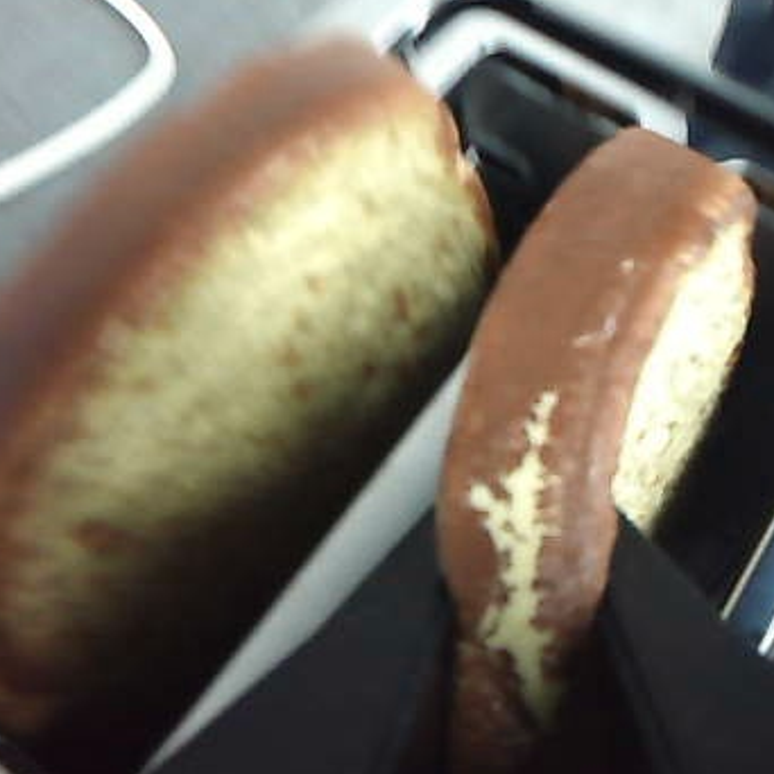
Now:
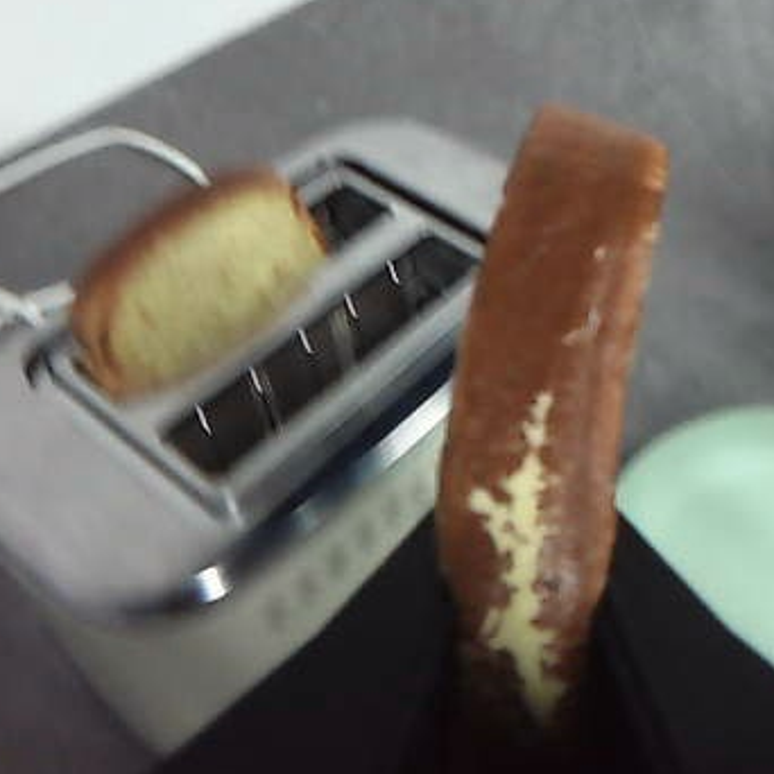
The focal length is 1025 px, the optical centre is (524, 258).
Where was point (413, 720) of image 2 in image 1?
on the gripper
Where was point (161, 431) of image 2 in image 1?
out of view
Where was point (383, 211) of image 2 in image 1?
[613, 113]
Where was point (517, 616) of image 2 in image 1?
moved
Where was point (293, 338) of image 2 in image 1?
hidden
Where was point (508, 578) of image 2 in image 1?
moved
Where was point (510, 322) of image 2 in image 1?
moved
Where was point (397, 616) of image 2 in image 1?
on the gripper
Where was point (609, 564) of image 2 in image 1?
on the gripper
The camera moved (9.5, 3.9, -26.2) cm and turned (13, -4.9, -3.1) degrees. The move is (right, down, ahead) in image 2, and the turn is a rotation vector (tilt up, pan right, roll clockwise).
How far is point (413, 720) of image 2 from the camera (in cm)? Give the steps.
Same point in image 1: it moves with the camera, so can't triangulate
Estimated depth ~ 7.8 cm
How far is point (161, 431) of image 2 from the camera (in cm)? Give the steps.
Same point in image 1: out of view, so can't triangulate
Estimated depth ~ 36.8 cm
